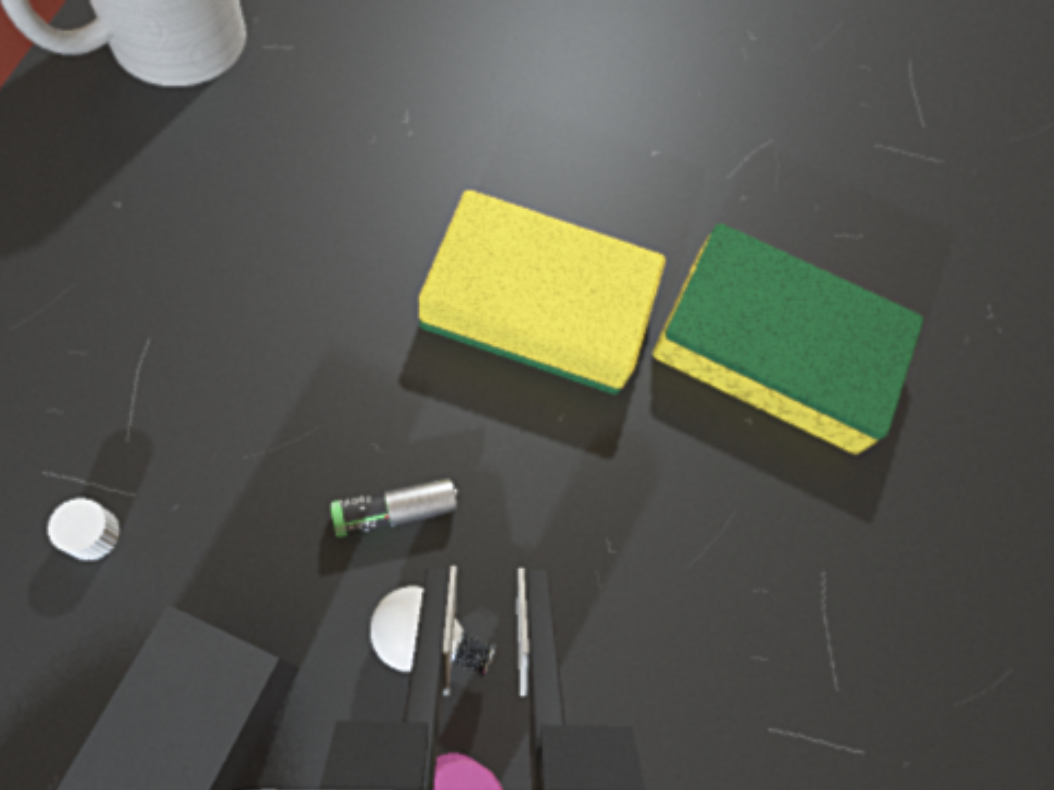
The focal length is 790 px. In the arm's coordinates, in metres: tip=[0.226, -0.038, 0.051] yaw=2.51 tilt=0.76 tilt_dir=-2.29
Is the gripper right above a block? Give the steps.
Block: pixel (170, 738)
Spot straight below the gripper: (462, 632)
Error right in the picture ≈ -0.092 m
Error up in the picture ≈ -0.039 m
Picture right, in the arm's axes = (cos(yaw), sin(yaw)) = (cos(2.51), sin(2.51)) = (-0.807, 0.590)
Picture up, in the arm's axes = (-sin(yaw), cos(yaw)) = (-0.590, -0.807)
Move = error right × picture right + error up × picture up = -0.092 × (-0.807, 0.590) + (-0.039) × (-0.590, -0.807) = (0.097, -0.023) m
Goal = tip + move = (0.226, -0.038) + (0.097, -0.023) = (0.323, -0.061) m
Length of the move = √(0.097² + (-0.023)²) = 0.100 m
Lined up (within 0.02 m)? 0.100 ≥ 0.02, so no
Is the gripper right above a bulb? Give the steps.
Bulb: pixel (400, 635)
Spot straight below the gripper: (462, 632)
Error right in the picture ≈ -0.023 m
Error up in the picture ≈ -0.003 m
Picture right, in the arm's axes = (cos(yaw), sin(yaw)) = (cos(2.51), sin(2.51)) = (-0.807, 0.590)
Picture up, in the arm's axes = (-sin(yaw), cos(yaw)) = (-0.590, -0.807)
Move = error right × picture right + error up × picture up = -0.023 × (-0.807, 0.590) + (-0.003) × (-0.590, -0.807) = (0.020, -0.011) m
Goal = tip + move = (0.226, -0.038) + (0.020, -0.011) = (0.246, -0.049) m
Length of the move = √(0.020² + (-0.011)²) = 0.023 m
Lined up (within 0.02 m)? 0.023 ≥ 0.02, so no
